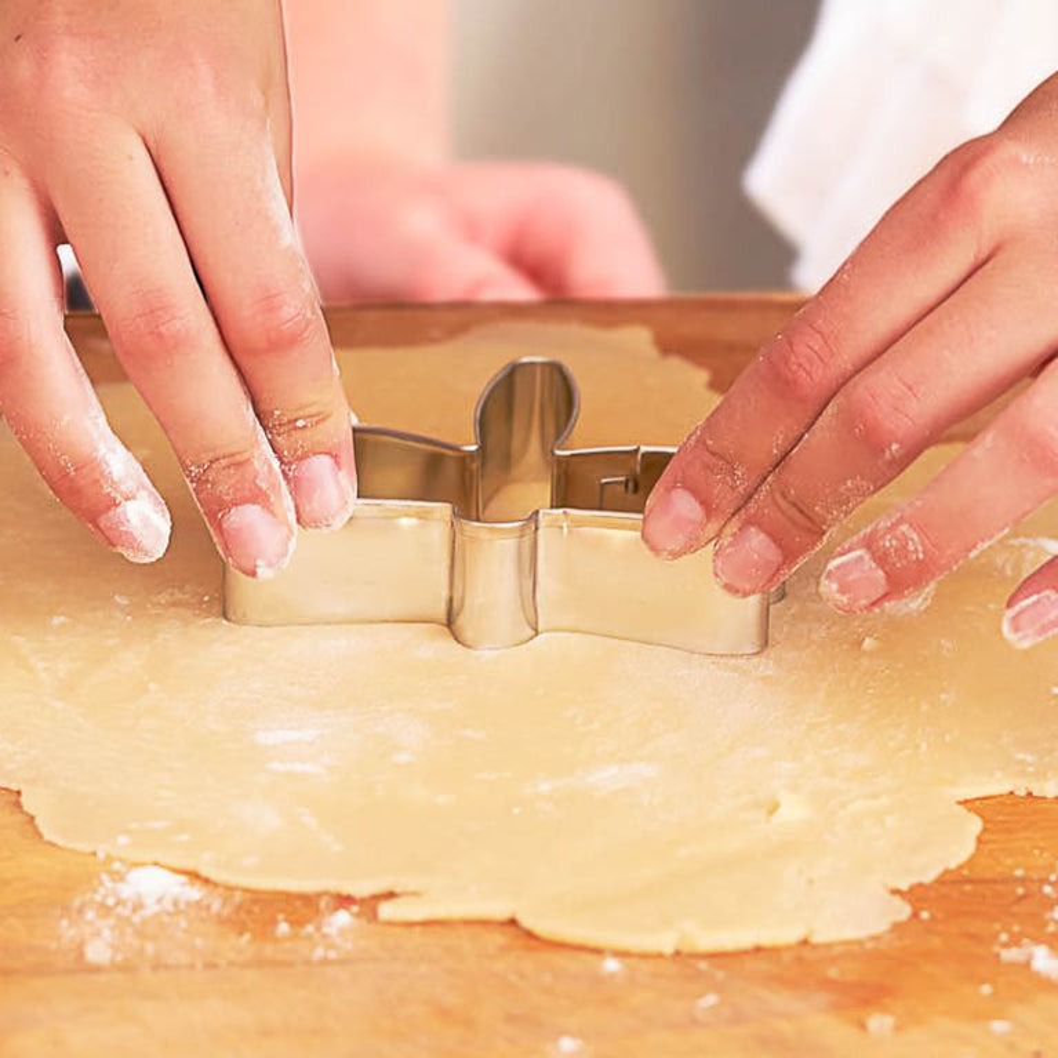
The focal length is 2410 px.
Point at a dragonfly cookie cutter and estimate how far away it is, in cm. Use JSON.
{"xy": [505, 540], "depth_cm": 42.4}
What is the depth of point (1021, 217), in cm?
40.4
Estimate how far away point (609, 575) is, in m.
0.434
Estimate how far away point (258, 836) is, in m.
0.384
